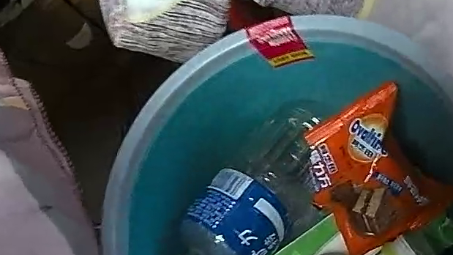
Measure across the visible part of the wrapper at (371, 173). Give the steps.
Real size ≈ 8.5 cm
Endpoints: (338, 114), (405, 233)
Apparent size = √((405 - 338)² + (233 - 114)²) = 137 px
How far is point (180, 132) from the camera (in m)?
0.306
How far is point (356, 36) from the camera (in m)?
0.244
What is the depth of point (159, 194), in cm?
30.9
